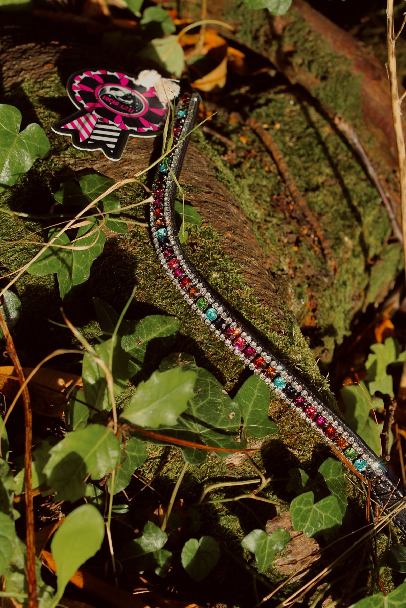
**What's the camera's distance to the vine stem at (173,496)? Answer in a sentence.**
From where the picture was taken, the vine stem at (173,496) is about 29.0 cm away.

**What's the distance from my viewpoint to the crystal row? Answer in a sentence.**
The depth of the crystal row is 32.8 cm.

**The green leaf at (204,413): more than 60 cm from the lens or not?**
no

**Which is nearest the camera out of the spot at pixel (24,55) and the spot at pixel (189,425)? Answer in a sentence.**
In the depth comparison of the spot at pixel (24,55) and the spot at pixel (189,425), the closer one is the spot at pixel (189,425).

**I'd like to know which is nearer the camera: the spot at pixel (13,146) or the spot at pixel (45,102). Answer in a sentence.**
Measured from the camera, the closer of the spot at pixel (13,146) and the spot at pixel (45,102) is the spot at pixel (13,146).

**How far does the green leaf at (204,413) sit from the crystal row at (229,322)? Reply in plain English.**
Straight-line distance, the crystal row at (229,322) to the green leaf at (204,413): 6.2 cm.

